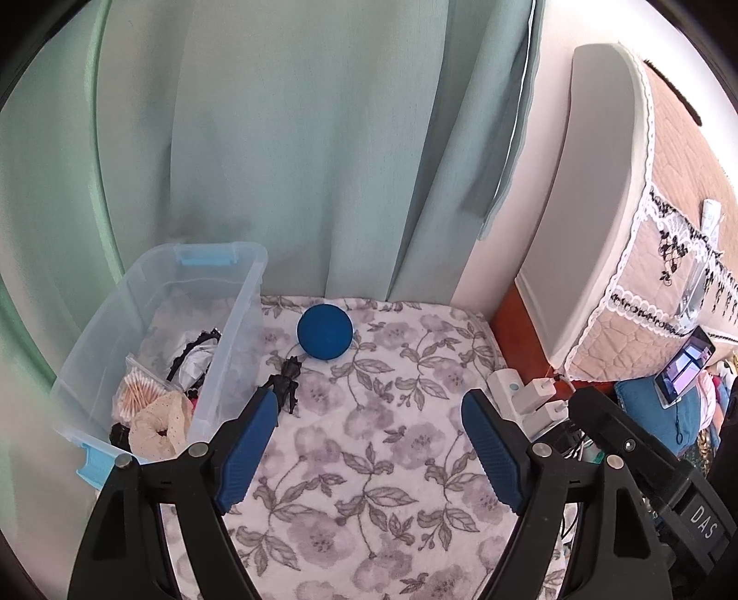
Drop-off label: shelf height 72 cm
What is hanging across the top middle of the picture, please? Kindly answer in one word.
Curtain

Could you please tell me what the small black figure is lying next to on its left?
The small black figure is lying next to a clear plastic bin.

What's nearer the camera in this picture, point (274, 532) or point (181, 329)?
point (274, 532)

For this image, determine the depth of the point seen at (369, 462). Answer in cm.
28.2

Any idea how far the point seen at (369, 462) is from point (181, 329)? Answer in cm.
33.2

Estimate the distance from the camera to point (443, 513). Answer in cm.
24.2

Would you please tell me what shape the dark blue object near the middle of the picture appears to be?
The dark blue object appears round.

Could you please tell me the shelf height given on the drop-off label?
The shelf height on the drop-off label is 72 cm.

